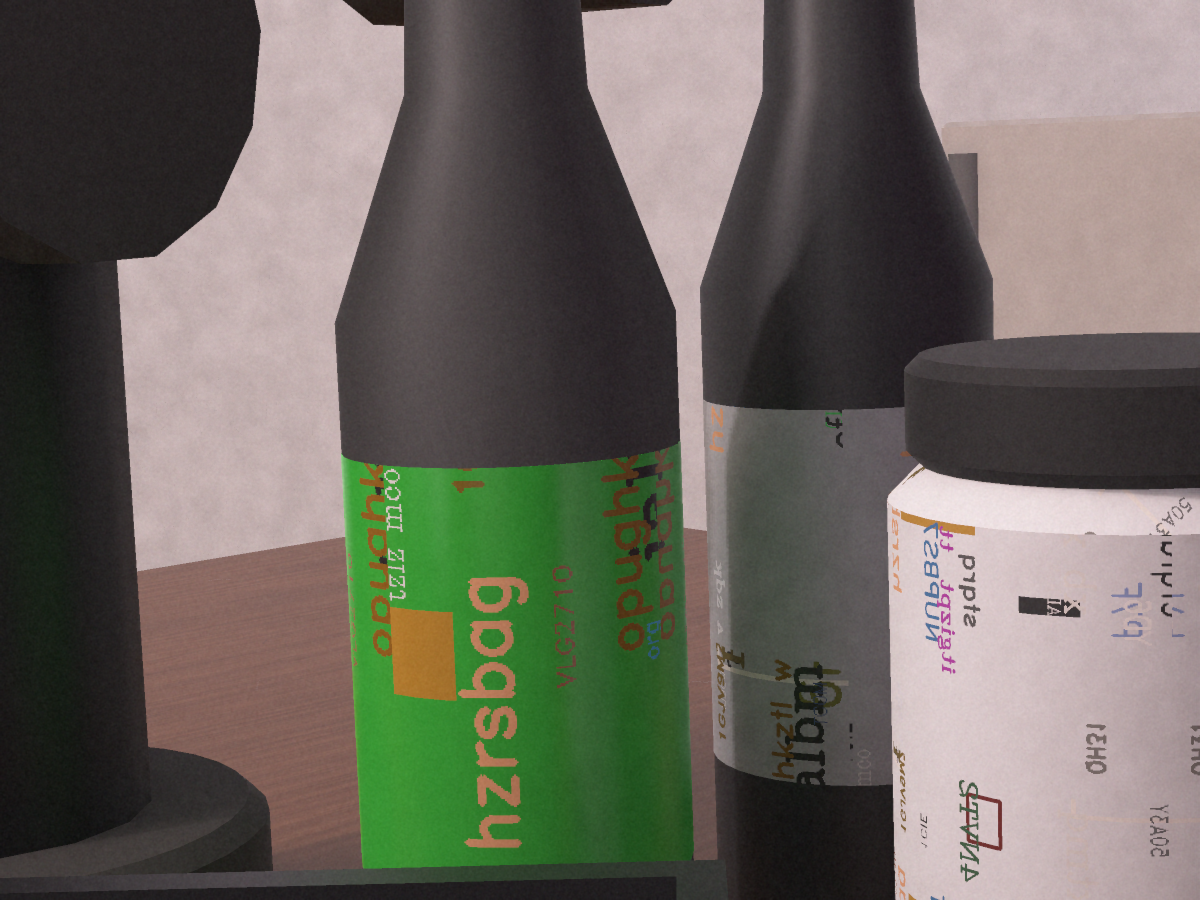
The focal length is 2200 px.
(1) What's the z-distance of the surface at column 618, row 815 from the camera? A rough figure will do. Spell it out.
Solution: Thirty-seven centimetres.
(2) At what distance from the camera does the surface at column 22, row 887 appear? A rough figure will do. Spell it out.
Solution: Thirty-one centimetres.
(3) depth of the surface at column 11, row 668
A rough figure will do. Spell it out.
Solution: Forty-two centimetres.
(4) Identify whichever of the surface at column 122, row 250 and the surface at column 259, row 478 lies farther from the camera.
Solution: The surface at column 259, row 478.
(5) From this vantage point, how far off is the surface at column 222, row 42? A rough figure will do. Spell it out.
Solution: Forty-four centimetres.
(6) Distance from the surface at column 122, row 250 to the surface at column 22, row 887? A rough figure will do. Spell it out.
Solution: Fifteen centimetres.
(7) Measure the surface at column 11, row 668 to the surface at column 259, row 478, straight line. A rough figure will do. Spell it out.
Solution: Two hundred forty-two centimetres.
